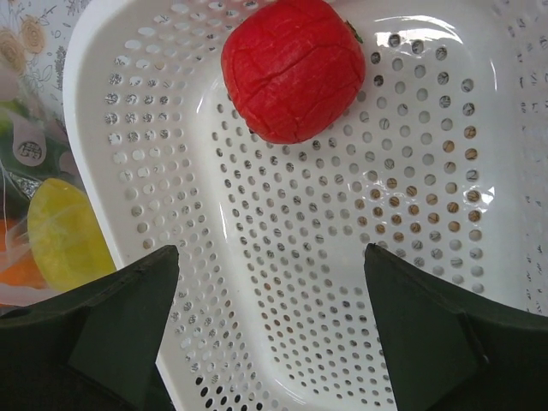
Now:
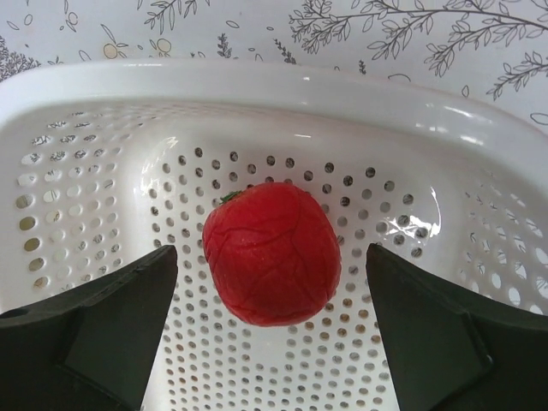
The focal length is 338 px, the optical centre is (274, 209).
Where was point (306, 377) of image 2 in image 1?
hidden
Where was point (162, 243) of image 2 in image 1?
[231, 181]
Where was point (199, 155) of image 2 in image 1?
hidden
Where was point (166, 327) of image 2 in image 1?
[252, 268]
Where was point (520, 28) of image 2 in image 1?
out of view
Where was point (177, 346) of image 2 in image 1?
[265, 285]
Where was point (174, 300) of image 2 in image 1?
[252, 236]
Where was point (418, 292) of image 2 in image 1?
on the gripper
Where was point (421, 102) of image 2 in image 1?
out of view
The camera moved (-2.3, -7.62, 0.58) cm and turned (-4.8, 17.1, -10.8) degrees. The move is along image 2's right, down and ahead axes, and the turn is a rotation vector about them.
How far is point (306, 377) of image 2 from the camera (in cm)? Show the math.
Match in image 1: hidden, so can't triangulate
Estimated depth ≈ 23.9 cm
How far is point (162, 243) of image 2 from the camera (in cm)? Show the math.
Match in image 1: (231, 181)
Lens distortion: small
Corrected for the turn = (231, 181) rotated by (4.8, -17.1, 10.8) degrees = (130, 130)
Shift in y = 130 − 243 = -113 px
Pixels from centre = 130 − 209 = -79 px
Depth = (focal length × move down − pixels from centre × move ahead) ÷ shift = (338 × (-7.62) − (-79) × 0.58) ÷ (-113) = (-2575.56 − (-45.82)) ÷ (-113) = -2529.74 ÷ (-113) = 22.4 cm
